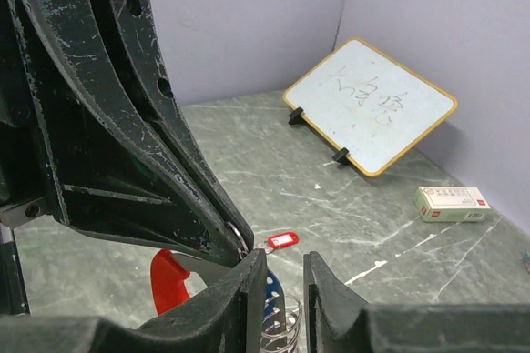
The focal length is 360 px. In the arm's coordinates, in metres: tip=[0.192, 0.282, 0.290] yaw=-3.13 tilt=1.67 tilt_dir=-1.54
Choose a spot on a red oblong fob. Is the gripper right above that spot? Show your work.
Red oblong fob: pixel (282, 240)
Spot straight below the gripper: (281, 299)
Offset right in the image: about 0.019 m
Offset up in the image: about 0.248 m
Image right, in the arm's axes = (cos(yaw), sin(yaw)) = (cos(-3.13), sin(-3.13)) = (-1.000, -0.012)
Image up, in the arm's axes = (-sin(yaw), cos(yaw)) = (0.012, -1.000)
Move = offset right * image right + offset up * image up = 0.019 * (-1.000, -0.012) + 0.248 * (0.012, -1.000) = (-0.016, -0.248) m
New position = tip + move = (0.192, 0.282) + (-0.016, -0.248) = (0.176, 0.034) m
Distance to move = sqrt((-0.016)^2 + (-0.248)^2) = 0.249 m
Lined up (within 0.02 m)? 0.249 >= 0.02, so no
